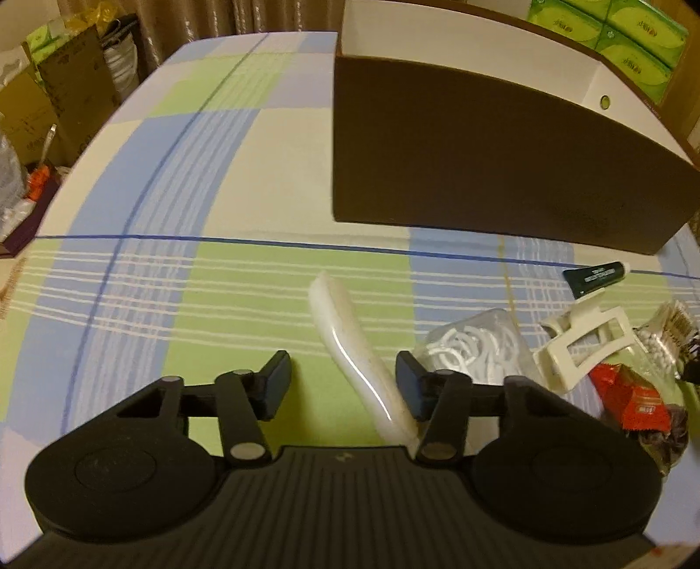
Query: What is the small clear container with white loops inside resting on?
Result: It is resting on the table's checked cloth.
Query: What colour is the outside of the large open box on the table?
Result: Dark brown
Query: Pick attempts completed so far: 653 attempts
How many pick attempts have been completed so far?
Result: So far, 653 pick attempts have been completed.
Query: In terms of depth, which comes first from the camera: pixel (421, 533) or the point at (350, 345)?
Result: pixel (421, 533)
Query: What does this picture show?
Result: A black gripper is reaching over a table with a checked cloth, where there is a large open box, a long white object and several small items.
